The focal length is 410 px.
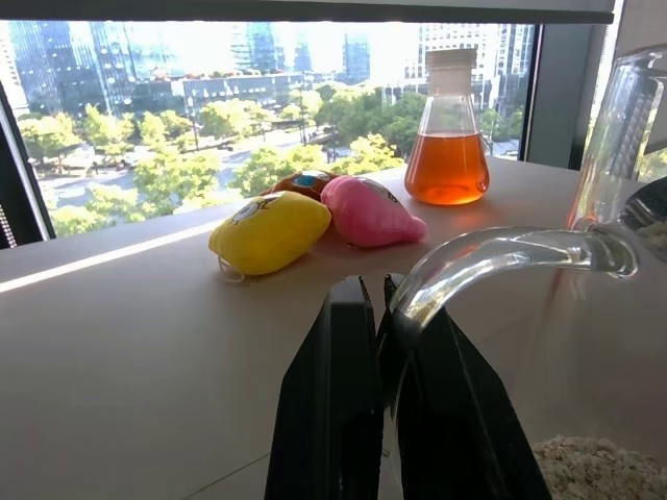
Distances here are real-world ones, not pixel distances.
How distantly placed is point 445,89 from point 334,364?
46.8 centimetres

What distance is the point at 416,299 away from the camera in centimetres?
7.8

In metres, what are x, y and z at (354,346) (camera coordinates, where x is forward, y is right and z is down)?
(0.067, 0.003, 0.015)

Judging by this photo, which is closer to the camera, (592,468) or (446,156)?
(592,468)

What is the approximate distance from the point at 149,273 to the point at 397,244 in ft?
0.828

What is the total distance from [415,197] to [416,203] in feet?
0.079

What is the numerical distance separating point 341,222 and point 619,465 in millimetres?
302

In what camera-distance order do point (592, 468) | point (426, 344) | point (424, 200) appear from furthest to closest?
point (424, 200) > point (592, 468) > point (426, 344)

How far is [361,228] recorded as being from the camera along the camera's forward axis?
0.406 m

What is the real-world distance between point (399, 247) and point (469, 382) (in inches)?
14.57

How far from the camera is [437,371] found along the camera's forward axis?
0.219 feet

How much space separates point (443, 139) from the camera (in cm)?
47.4

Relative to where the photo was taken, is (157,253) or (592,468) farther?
(157,253)

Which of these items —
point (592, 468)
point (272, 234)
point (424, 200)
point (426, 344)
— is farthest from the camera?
point (424, 200)

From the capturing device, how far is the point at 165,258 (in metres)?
0.436

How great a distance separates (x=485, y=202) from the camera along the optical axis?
55.6 centimetres

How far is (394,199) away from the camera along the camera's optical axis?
438 mm

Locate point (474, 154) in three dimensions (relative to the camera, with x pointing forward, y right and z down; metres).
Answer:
(0.488, 0.166, -0.115)

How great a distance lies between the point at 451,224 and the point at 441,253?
0.426 meters

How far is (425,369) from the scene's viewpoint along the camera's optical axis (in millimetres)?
67

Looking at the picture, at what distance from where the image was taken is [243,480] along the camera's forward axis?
0.622ft

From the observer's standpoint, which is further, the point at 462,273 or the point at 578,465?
the point at 578,465

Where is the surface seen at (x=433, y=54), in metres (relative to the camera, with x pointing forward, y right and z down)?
(0.450, 0.108, -0.216)
